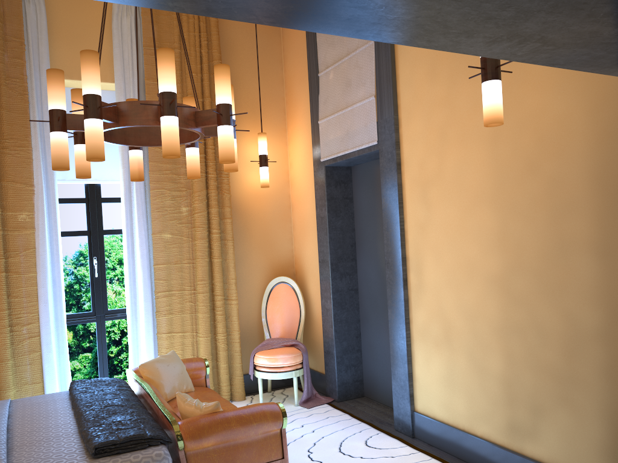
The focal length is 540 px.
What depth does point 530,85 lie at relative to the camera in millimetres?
2900

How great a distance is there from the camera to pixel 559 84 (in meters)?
2.74

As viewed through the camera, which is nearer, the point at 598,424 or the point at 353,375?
the point at 598,424

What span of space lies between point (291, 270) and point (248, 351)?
0.93 meters

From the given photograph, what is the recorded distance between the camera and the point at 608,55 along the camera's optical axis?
1.94m

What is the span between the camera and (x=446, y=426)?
3.61 meters

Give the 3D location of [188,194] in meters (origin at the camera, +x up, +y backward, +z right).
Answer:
(0.45, -4.96, -1.12)

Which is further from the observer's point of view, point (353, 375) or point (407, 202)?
point (353, 375)

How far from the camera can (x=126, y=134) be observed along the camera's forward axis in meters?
3.28

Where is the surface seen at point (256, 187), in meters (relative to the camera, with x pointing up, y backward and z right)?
(0.56, -5.42, -0.54)

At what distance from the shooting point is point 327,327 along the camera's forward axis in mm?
4975

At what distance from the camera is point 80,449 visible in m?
2.60

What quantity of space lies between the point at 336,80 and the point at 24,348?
340 cm

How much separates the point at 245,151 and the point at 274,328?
1792 millimetres

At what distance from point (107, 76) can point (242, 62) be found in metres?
1.33

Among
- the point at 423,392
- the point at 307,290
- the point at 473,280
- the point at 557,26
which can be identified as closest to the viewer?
the point at 557,26

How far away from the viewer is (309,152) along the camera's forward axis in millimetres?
5177

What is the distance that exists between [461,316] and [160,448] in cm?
198

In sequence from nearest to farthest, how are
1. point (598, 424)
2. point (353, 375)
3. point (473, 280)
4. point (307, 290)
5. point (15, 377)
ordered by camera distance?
point (598, 424), point (473, 280), point (15, 377), point (353, 375), point (307, 290)

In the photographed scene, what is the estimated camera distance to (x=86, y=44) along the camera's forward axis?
4.70 metres

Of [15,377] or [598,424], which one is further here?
[15,377]

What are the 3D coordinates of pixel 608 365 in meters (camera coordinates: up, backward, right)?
(-0.59, -2.58, 1.45)

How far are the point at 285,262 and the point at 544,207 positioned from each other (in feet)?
10.2
